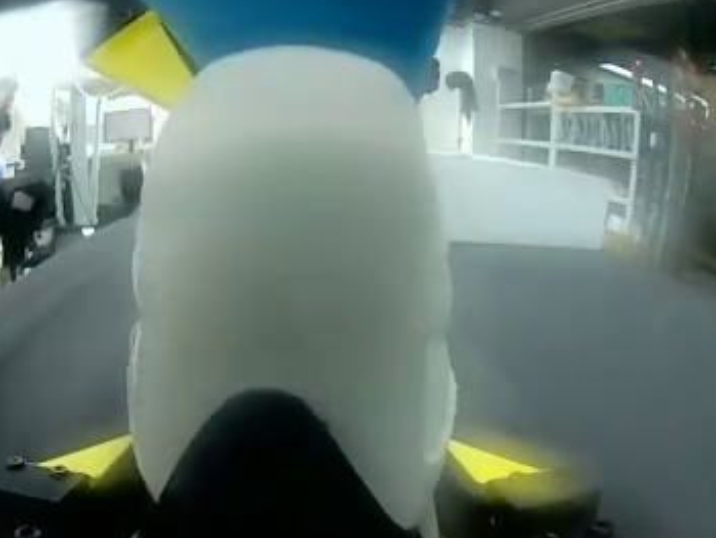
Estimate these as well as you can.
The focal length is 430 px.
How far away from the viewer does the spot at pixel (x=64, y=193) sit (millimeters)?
I'd estimate 1793 millimeters.

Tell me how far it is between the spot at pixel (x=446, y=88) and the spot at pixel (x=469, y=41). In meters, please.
0.709 meters or so.

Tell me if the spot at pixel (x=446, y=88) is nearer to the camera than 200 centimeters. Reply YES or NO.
NO

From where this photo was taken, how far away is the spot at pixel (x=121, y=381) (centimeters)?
Approximately 17.1 centimeters.

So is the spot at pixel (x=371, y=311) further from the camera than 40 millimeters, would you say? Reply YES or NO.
YES

